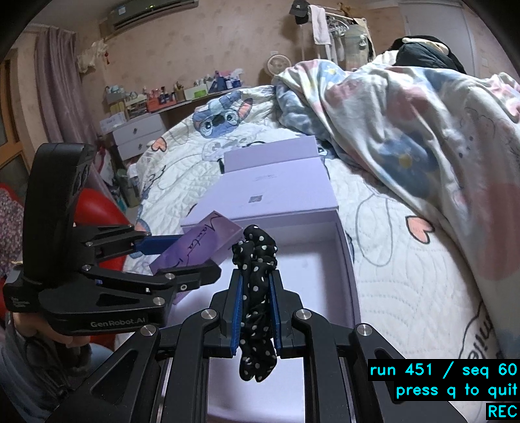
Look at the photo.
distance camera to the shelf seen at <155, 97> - 51.9 inches
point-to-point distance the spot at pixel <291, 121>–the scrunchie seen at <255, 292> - 23.9 inches
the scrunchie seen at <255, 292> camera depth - 4.2 inches
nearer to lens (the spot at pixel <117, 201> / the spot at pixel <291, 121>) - the spot at pixel <291, 121>
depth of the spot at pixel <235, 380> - 6.1 inches
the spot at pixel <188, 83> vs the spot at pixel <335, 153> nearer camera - the spot at pixel <335, 153>
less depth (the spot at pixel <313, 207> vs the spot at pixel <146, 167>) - the spot at pixel <313, 207>
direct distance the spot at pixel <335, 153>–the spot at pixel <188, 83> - 63.8 inches
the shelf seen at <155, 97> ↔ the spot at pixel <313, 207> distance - 69.8 inches
